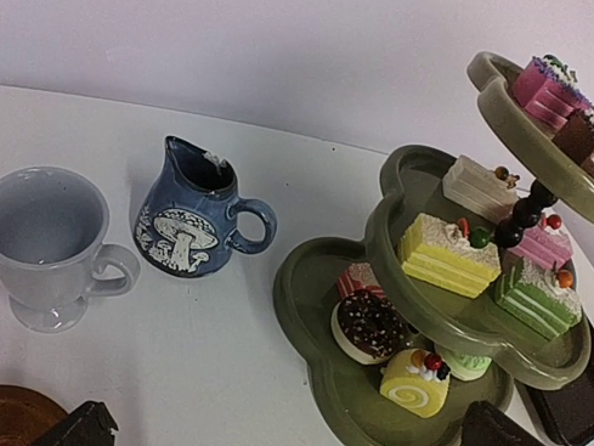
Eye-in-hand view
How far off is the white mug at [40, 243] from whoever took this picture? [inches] Close to 10.3 in.
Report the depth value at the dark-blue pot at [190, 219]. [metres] It's 0.319 m away.
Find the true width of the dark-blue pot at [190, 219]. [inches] I'd say 4.4 in.
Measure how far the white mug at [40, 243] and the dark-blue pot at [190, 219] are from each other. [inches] About 4.6 in apart.
